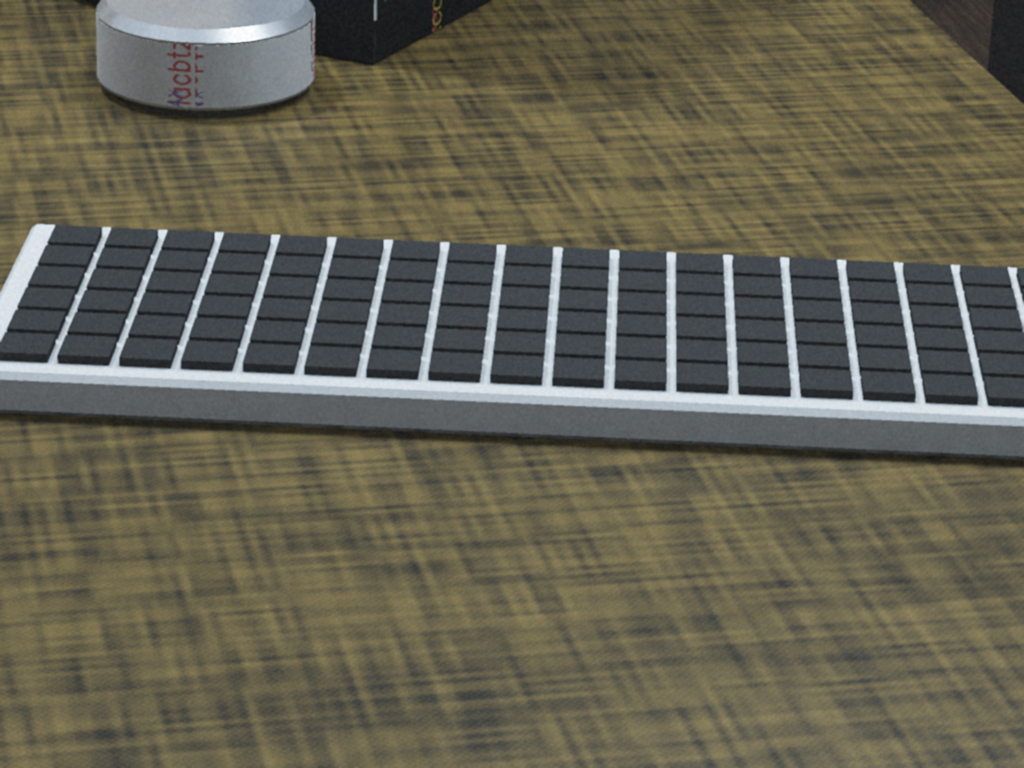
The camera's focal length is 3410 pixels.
**what is distance of the point at x=1021, y=96 to the camera
Use a full sentence.**
From the lens, the point at x=1021, y=96 is about 78.6 inches away.

**Please determine how far apart the point at x=327, y=49 and the point at x=390, y=610 are. Use a full sentence.**
Measured point to point, the point at x=327, y=49 and the point at x=390, y=610 are 19.3 inches apart.

**Estimate how far from the lens the point at x=327, y=49 is. Use a full sentence.**
The range from the camera to the point at x=327, y=49 is 54.3 inches.

**distance from the point at x=1021, y=96 to the can at pixel x=205, y=54? Use a full sentence.**
The direct distance between the point at x=1021, y=96 and the can at pixel x=205, y=54 works out to 32.2 inches.

**Which of the point at x=568, y=307 and the can at pixel x=205, y=54 is at the greater distance from the camera? Use a full sentence.**
Out of the point at x=568, y=307 and the can at pixel x=205, y=54, the one further from the camera is the can at pixel x=205, y=54.

